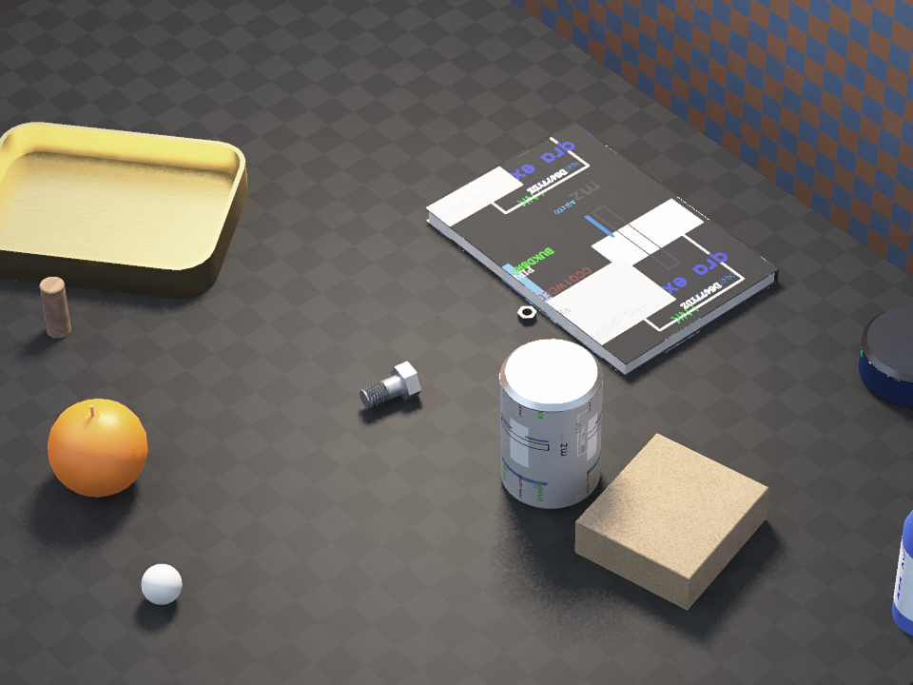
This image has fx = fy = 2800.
Query: What distance is the bolt near column 393, row 386 from the camera at (m)? Leave out the unit.
Result: 2.13
Query: What distance is the book near column 601, row 248 from the camera at (m)? Leave out the unit.
Result: 2.24
Query: What distance is the cylinder near column 55, row 307 from the camera at (m)? Leave out the unit.
Result: 2.18
Query: What distance is the ball near column 161, row 584 from the camera at (m)? Leave out the unit.
Result: 1.98
Query: What distance is the point at column 583, row 610 from the camera at (m)? Leave out the unit.
Result: 1.99
Query: What distance is the point at column 358, row 520 from the camera at (m)? Leave out the unit.
Result: 2.05
